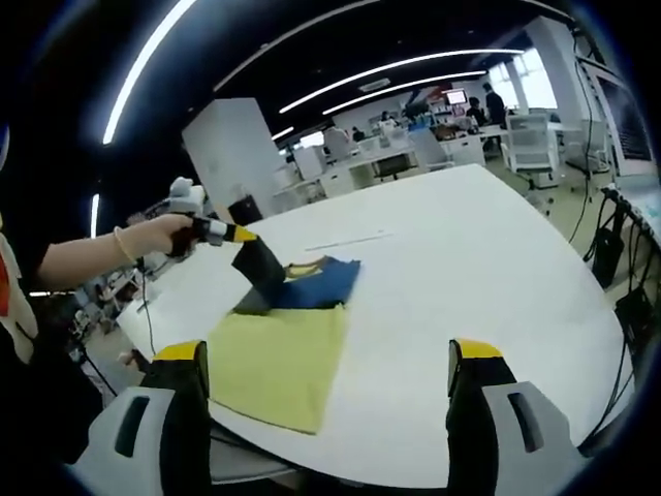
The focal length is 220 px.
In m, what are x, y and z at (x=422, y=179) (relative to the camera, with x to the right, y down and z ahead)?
(0.464, -0.333, 0.953)

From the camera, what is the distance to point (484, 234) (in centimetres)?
41.3

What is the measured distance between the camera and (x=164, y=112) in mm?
2074

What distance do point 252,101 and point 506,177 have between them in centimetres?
431.6

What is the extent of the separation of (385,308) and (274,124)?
5958mm

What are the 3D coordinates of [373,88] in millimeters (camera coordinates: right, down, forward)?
(1263, -4357, 4722)

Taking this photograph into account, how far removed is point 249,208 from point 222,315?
2.62 meters

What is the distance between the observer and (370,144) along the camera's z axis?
228.6 cm

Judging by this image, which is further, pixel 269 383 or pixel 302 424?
pixel 269 383

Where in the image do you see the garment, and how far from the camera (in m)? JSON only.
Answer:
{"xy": [310, 284], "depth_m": 0.530}

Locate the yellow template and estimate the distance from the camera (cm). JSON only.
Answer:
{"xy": [279, 362], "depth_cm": 34.3}

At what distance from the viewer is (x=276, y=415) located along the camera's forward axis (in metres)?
0.24

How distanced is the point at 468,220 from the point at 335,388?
1.658 feet

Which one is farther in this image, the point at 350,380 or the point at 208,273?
the point at 208,273

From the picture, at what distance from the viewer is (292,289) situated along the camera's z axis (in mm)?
541

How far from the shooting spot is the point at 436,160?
1.91m

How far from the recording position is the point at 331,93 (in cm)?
477.1

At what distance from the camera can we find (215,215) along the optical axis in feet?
11.51

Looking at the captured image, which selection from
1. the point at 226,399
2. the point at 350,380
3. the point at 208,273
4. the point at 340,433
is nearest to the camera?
the point at 340,433
